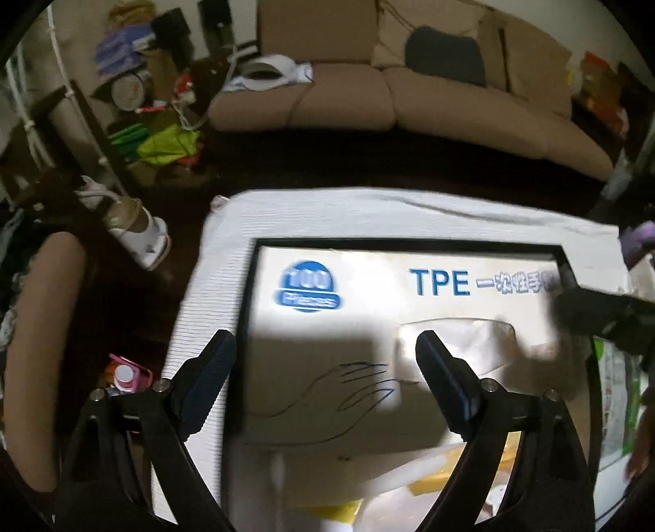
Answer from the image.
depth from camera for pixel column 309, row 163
approximately 812mm
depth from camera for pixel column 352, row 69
approximately 795mm
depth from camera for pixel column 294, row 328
approximately 146mm
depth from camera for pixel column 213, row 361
approximately 84mm
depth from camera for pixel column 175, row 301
approximately 741mm
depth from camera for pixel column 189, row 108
approximately 712mm
